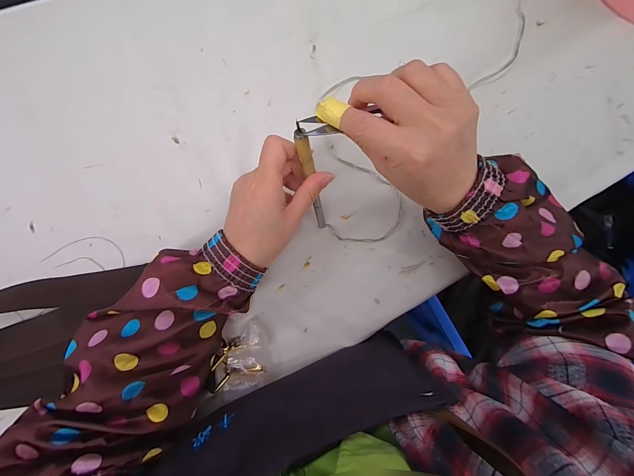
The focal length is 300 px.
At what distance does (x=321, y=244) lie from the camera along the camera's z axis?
1.114 feet

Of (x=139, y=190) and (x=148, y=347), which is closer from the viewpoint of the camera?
(x=148, y=347)

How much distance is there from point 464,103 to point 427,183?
0.183 feet

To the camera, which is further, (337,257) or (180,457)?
(337,257)

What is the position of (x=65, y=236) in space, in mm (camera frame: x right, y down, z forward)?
(-280, -2, 330)

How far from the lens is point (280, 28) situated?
0.355 meters

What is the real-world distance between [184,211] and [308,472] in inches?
10.89

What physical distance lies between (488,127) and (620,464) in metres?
0.325

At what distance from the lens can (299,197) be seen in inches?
10.19

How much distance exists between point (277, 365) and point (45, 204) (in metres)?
0.316

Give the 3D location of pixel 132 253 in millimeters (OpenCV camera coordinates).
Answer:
(-208, 17, 333)

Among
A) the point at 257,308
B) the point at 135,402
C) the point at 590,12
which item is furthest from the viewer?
the point at 590,12

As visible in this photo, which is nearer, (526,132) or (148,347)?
(148,347)

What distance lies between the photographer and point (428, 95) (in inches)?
7.39

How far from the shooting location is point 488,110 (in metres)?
0.358

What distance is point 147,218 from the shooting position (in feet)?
1.103

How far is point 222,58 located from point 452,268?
1.192 feet

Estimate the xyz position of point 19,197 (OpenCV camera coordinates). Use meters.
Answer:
(-0.334, -0.046, 0.331)

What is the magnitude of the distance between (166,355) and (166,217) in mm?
154

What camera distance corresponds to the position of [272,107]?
1.147 ft

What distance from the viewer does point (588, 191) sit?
0.353m

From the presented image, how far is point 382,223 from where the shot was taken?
342 millimetres

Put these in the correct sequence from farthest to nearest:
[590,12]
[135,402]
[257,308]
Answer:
[590,12] → [257,308] → [135,402]
